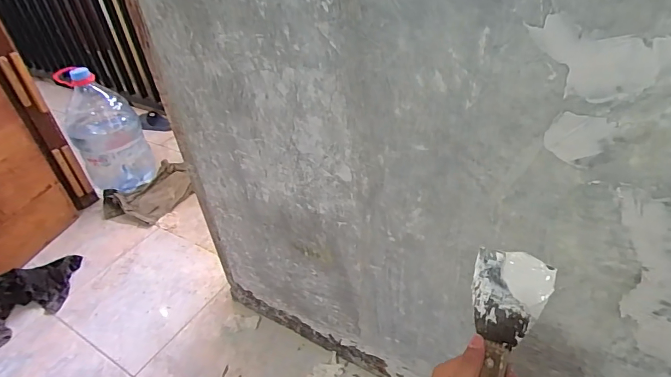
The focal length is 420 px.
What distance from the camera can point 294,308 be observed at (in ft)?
3.245

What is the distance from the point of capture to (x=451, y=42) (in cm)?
43.7

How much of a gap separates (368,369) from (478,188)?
1.999ft

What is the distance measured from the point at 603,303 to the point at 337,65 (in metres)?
0.444

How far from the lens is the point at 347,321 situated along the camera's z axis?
2.925ft

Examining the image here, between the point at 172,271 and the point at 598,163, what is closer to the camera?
the point at 598,163

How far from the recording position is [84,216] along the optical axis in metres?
1.541

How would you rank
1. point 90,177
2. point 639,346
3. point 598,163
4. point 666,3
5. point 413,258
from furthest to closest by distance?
point 90,177 > point 413,258 > point 639,346 > point 598,163 > point 666,3

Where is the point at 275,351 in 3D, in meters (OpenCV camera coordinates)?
(-0.148, 0.401, 1.029)

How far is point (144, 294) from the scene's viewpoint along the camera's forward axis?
119.6 cm

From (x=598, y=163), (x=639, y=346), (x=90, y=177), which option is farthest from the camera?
(x=90, y=177)

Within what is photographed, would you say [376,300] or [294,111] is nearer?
[294,111]

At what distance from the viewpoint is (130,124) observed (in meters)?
1.702

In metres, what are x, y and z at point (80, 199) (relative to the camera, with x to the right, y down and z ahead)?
(-0.930, 0.039, 1.520)

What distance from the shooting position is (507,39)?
40.6cm

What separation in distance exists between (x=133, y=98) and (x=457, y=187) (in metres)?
1.908

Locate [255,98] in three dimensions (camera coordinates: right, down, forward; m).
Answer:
(-0.123, -0.139, 0.643)

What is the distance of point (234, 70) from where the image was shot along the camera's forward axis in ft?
2.089

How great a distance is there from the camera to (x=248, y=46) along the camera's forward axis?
1.950ft

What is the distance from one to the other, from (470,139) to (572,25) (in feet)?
0.510

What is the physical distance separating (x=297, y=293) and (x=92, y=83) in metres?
1.081

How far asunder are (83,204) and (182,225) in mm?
435

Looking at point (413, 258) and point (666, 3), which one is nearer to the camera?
point (666, 3)
